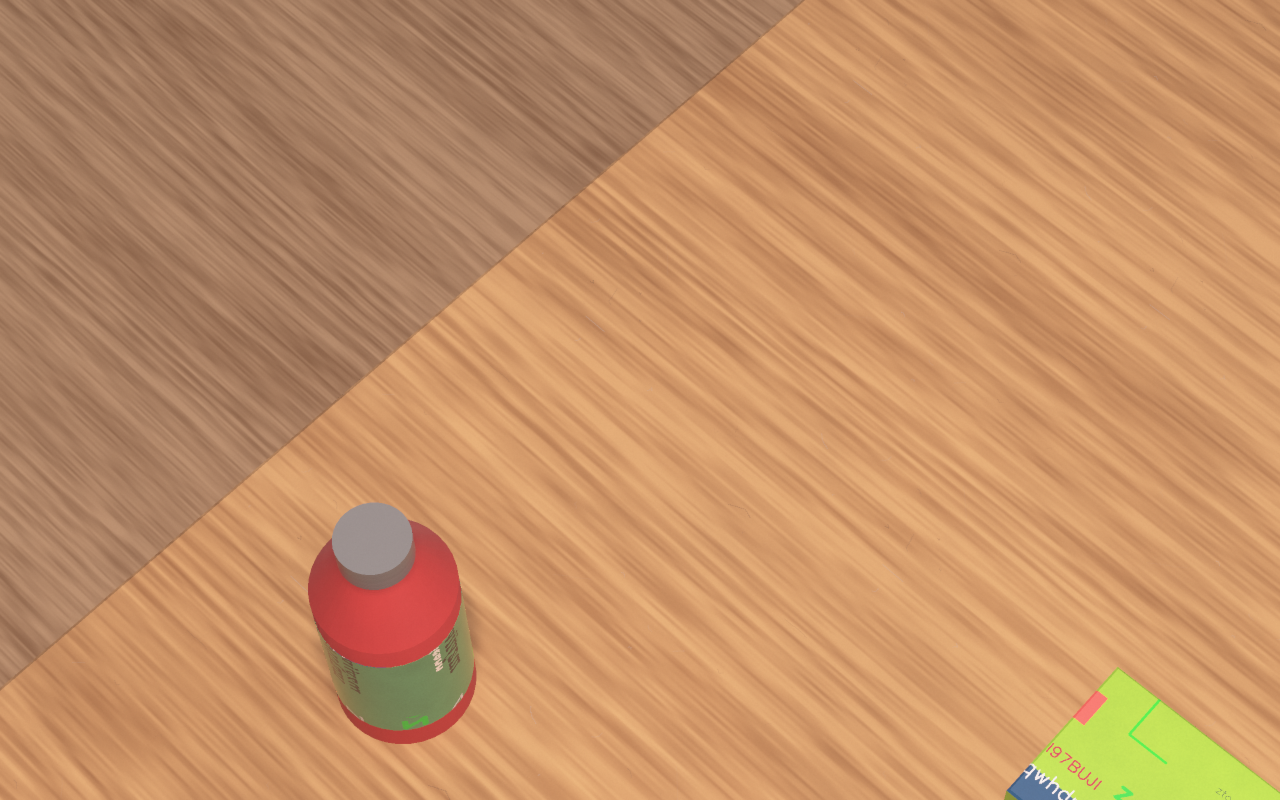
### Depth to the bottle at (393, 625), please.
1022 mm.

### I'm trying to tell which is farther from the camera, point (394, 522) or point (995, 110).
Point (995, 110).

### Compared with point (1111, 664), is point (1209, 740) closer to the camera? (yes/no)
Yes.

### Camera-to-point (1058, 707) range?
1108 mm.

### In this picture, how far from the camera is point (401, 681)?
1052 mm.

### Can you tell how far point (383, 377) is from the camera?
1191 mm.

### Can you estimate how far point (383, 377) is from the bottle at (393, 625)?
195 mm.

